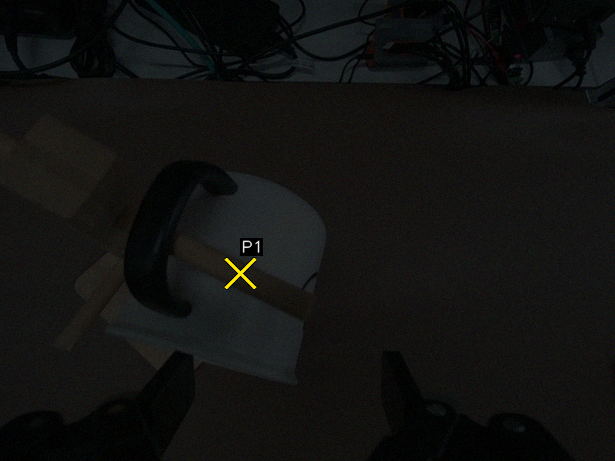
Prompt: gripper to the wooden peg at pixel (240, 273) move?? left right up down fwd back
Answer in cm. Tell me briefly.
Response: Roughly 1 cm left, 5 cm up and 3 cm back.

